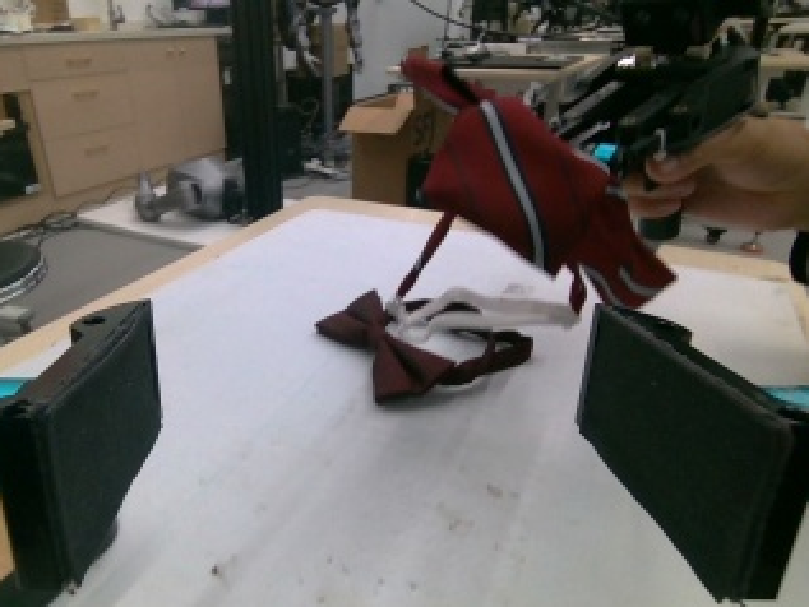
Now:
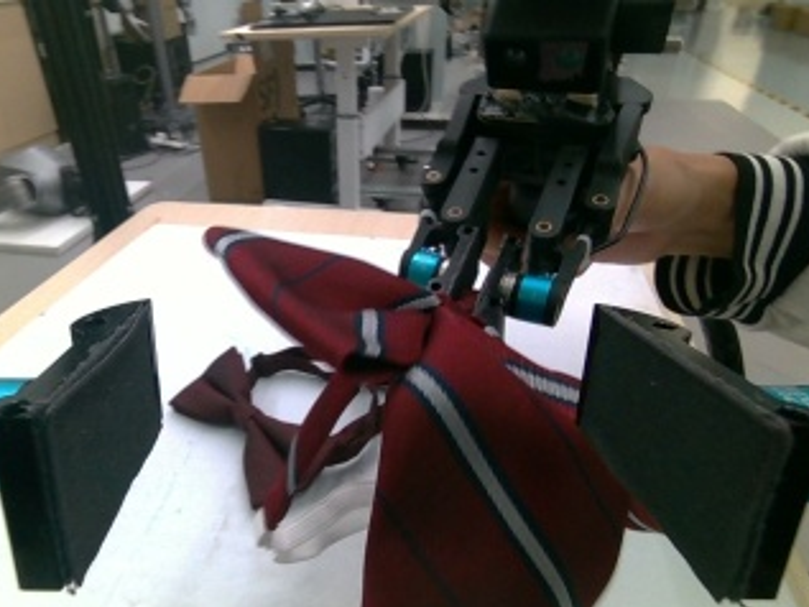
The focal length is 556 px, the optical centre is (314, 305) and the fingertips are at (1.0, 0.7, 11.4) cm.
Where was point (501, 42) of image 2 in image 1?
[633, 5]
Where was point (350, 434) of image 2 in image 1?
[466, 366]
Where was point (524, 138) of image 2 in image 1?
[644, 82]
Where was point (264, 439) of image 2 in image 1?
[392, 354]
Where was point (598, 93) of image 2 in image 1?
[710, 47]
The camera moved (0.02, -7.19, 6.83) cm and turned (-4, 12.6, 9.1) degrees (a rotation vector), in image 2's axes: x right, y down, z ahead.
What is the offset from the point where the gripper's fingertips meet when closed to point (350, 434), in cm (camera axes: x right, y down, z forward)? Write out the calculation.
In image 1: (466, 366)
Lens distortion: small
Without the rotation = (466, 366) rotated by (4, -12.6, -9.1) degrees = (345, 311)
Parallax in y = 311 - 434 = -123 px
Pixels from centre = 311 - 305 = 6 px
Depth = (focal length × move down - pixels from centre × move ahead) / parallax = (556 × (-7.19) - 6 × 6.83) / (-123) = (-3997.64 - 40.98) / (-123) = -4038.62 / (-123) = 32.8 cm
Right of the camera = (x - centre x) × depth / focal length = (350 - 314) × 32.8 / 556 = 2.1 cm
Down from the camera = (y - centre y) × depth / focal length = (434 - 305) × 32.8 / 556 = 7.6 cm
Offset = (right, down, depth) - fingertips = (2.1, 7.6, 32.8) - (1.0, 0.7, 11.4) = (1.1, 6.9, 21.4) cm
Between the fingers? no
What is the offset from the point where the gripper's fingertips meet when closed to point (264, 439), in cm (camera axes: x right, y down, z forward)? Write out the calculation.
In image 1: (392, 354)
Lens distortion: small
Without the rotation = (392, 354) rotated by (4, -12.6, -9.1) degrees = (273, 312)
Parallax in y = 312 - 439 = -127 px
Pixels from centre = 312 - 305 = 7 px
Depth = (focal length × move down - pixels from centre × move ahead) / parallax = (556 × (-7.19) - 7 × 6.83) / (-127) = (-3997.64 - 47.81) / (-127) = -4045.45 / (-127) = 31.9 cm
Right of the camera = (x - centre x) × depth / focal length = (264 - 314) × 31.9 / 556 = -2.9 cm
Down from the camera = (y - centre y) × depth / focal length = (439 - 305) × 31.9 / 556 = 7.7 cm
Offset = (right, down, depth) - fingertips = (-2.9, 7.7, 31.9) - (1.0, 0.7, 11.4) = (-3.9, 7.0, 20.5) cm
Between the fingers? no
